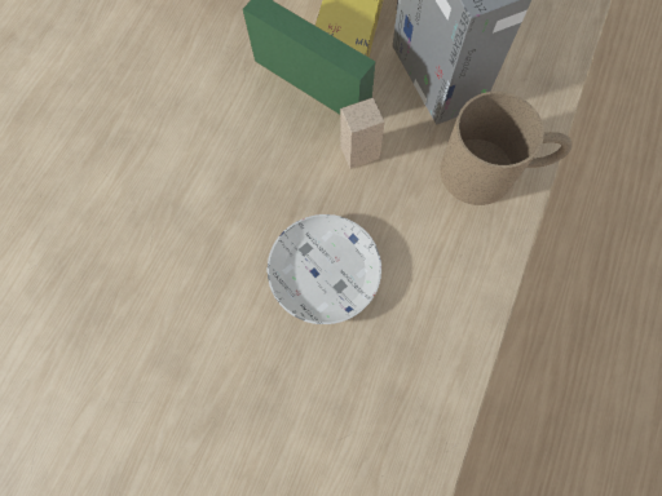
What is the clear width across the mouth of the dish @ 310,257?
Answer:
4 inches
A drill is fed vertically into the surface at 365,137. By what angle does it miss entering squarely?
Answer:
90°
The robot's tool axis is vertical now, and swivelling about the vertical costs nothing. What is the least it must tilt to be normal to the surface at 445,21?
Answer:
90°
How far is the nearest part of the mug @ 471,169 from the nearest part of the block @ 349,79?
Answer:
4 inches
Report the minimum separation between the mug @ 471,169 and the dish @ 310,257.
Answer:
4 inches
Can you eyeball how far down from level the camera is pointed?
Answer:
72°
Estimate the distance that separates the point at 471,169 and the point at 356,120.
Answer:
5 inches
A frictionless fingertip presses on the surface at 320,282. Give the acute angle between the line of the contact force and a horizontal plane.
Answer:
90°
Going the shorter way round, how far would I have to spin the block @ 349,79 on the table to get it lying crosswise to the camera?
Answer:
36°
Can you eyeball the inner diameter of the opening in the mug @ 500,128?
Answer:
3 inches
